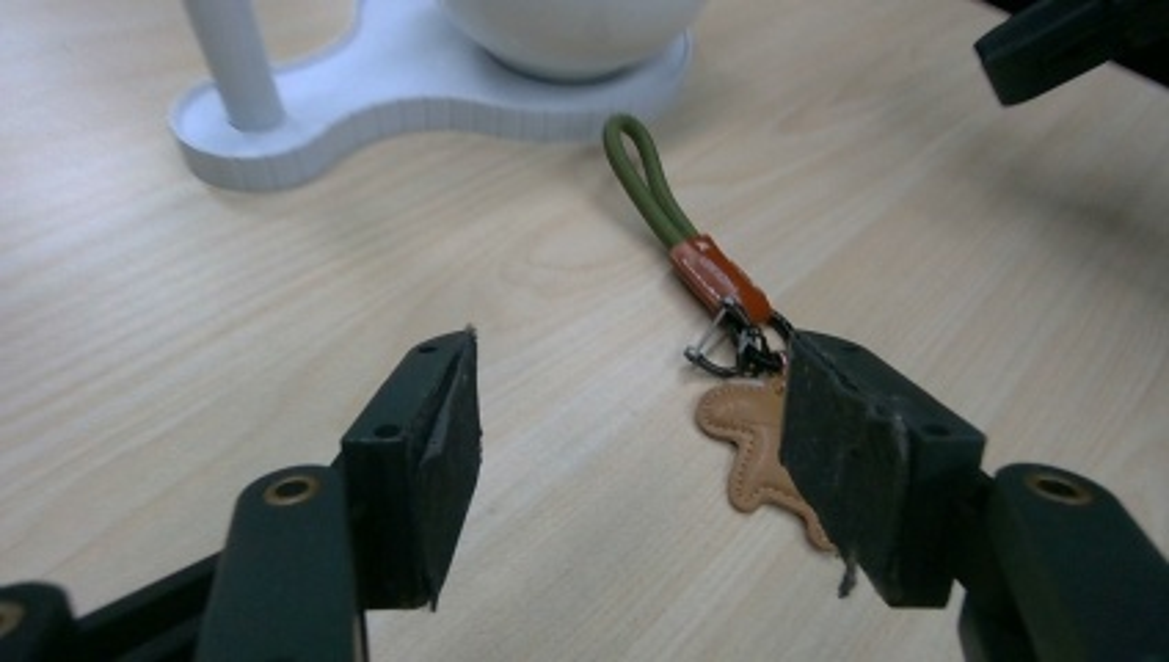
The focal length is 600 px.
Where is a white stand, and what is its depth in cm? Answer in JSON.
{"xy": [266, 125], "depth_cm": 21.7}
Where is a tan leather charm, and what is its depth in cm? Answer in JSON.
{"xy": [740, 406], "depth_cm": 18.8}
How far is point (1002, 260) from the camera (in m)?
0.260
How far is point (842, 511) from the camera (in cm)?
8.3
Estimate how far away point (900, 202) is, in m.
0.274
